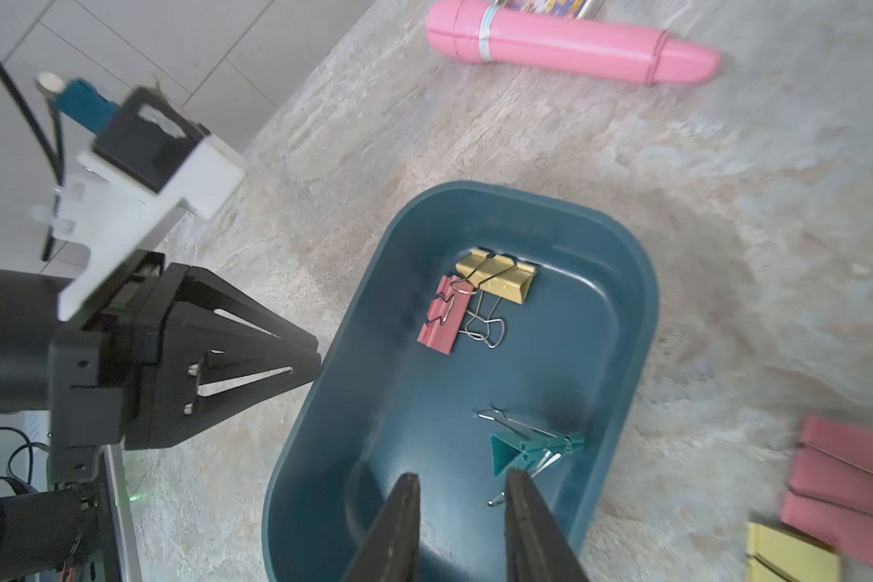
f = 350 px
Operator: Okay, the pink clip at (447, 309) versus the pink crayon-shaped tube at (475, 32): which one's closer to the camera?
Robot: Looks like the pink clip.
